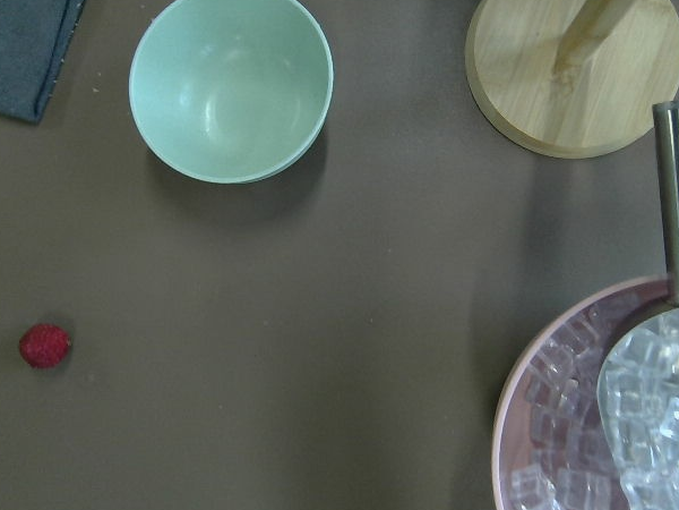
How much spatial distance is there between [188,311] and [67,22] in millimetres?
246

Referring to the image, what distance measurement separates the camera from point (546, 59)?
366mm

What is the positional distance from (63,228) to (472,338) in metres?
0.315

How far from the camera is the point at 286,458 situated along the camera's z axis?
1.215 ft

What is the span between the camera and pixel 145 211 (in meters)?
0.396

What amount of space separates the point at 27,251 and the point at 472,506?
14.75 inches

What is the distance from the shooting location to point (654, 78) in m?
0.358

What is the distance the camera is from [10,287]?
401 millimetres

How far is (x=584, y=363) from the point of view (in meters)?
0.304

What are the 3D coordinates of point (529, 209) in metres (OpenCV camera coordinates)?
(0.134, -0.032, 0.368)

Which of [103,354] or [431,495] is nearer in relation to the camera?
[431,495]

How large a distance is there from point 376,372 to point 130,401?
0.181 metres

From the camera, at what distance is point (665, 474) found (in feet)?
0.866

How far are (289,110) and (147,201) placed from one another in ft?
0.416

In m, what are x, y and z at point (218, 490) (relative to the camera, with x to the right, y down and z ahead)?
(-0.086, 0.167, 0.373)

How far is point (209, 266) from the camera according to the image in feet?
1.272

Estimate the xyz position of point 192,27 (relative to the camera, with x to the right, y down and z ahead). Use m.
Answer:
(-0.101, -0.157, 0.362)

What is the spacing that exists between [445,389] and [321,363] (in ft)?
0.289

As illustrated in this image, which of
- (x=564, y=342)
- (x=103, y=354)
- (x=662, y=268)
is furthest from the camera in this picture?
(x=103, y=354)

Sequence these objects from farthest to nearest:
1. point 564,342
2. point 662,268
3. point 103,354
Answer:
point 103,354, point 662,268, point 564,342

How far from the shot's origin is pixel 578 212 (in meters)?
0.365

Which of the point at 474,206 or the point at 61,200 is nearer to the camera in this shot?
the point at 474,206

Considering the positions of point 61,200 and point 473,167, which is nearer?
point 473,167
